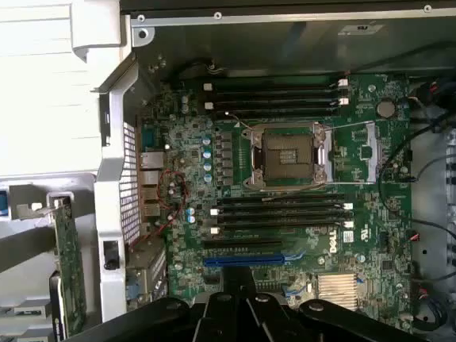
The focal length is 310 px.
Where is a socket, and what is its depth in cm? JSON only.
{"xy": [288, 155], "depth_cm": 35.6}
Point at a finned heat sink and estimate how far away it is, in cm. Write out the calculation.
Location: (342, 286)
Opposite edges: (318, 292), (357, 292)
Size in pixels = 357 - 318 = 39 px
Actual size ≈ 4.6 cm
Distance from the camera = focal length · actual size / size in pixels = 310 · 4.6 / 39 = 36.6 cm
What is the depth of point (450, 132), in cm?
37.3
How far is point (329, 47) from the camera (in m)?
0.28
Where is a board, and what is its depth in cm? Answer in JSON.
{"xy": [188, 161], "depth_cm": 36.1}
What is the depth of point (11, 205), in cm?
33.4
